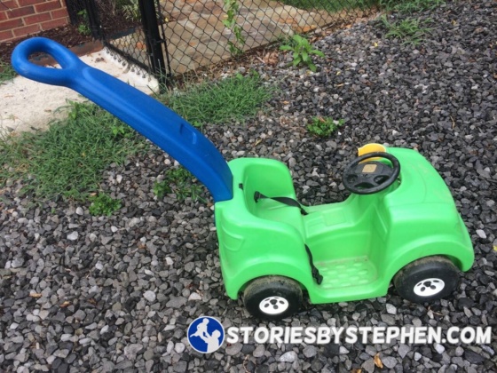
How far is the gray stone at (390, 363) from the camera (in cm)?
159.1
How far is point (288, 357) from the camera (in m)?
1.633
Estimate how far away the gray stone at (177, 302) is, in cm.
182.9
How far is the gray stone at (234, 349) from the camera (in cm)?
167.2
